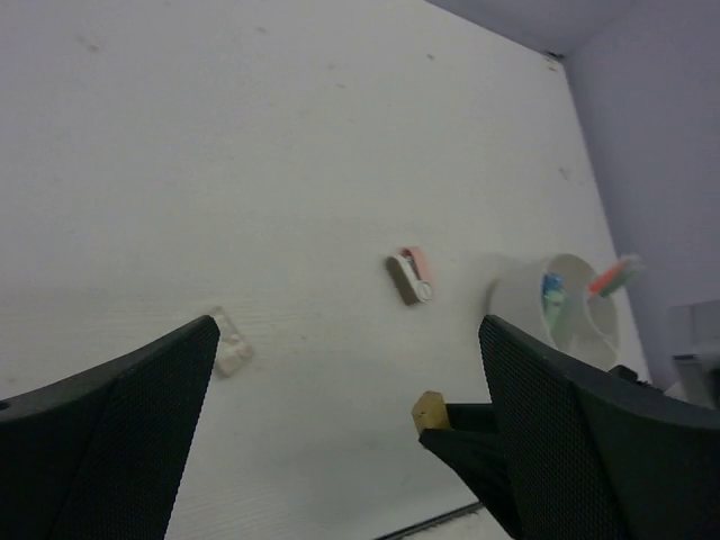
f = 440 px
Measured from the camera, the eraser seen at (231, 347) is 37.8 cm away.
Seen from the camera, the organizer seen at (574, 309) lies at a depth of 47.8 cm.
Judging by eye, the point at (264, 203) is 43.3 cm from the camera.
Comparing the tan block seen at (429, 411) and the point at (232, 521), the more distant object is the point at (232, 521).
From the lens, the point at (397, 169) is about 54.3 cm away.
Measured in 3D, the distance from the eraser seen at (231, 347) to the tan block seen at (429, 411) is 18.9 cm.
Between the point at (370, 28) and the point at (520, 444), the nearer to the camera turns out to be the point at (520, 444).
